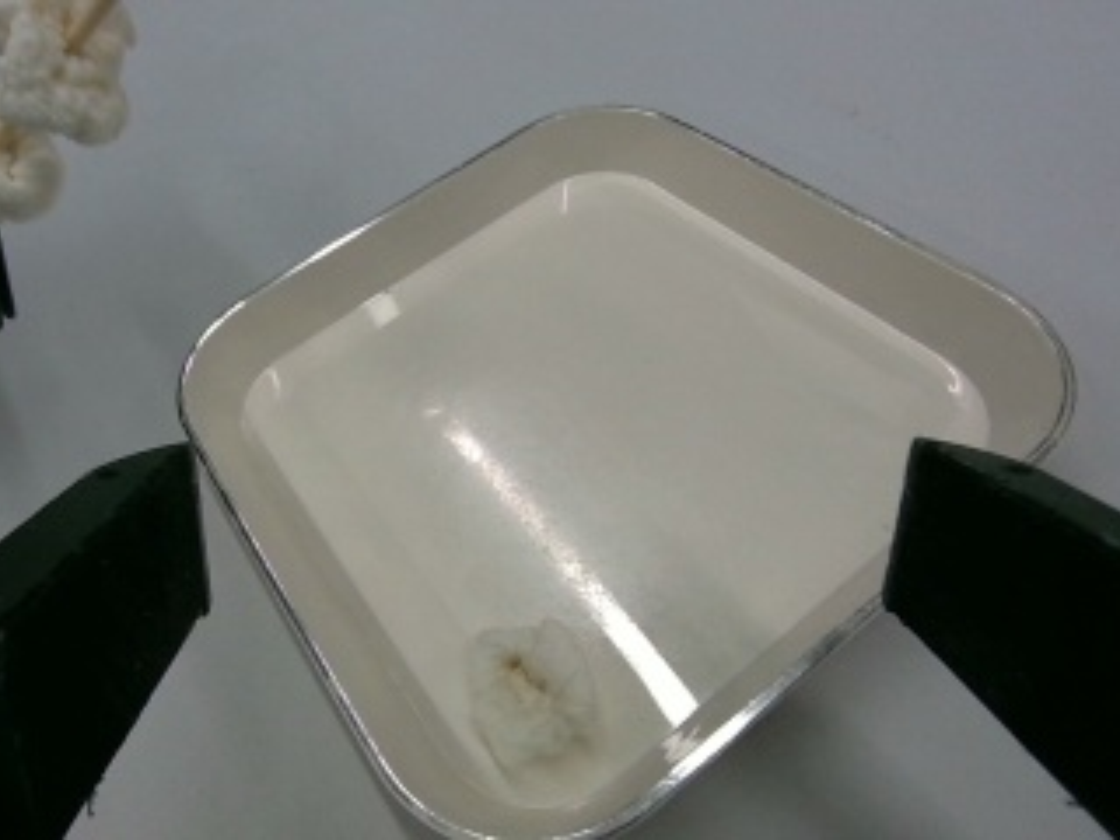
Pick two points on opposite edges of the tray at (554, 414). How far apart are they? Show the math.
True size ≈ 15.1 cm
Edge pixels: (304, 646), (923, 249)
Size in pixels = √((923 - 304)² + (646 - 249)²) = 735 px
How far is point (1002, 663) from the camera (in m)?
0.076
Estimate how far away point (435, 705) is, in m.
0.142
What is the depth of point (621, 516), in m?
0.157
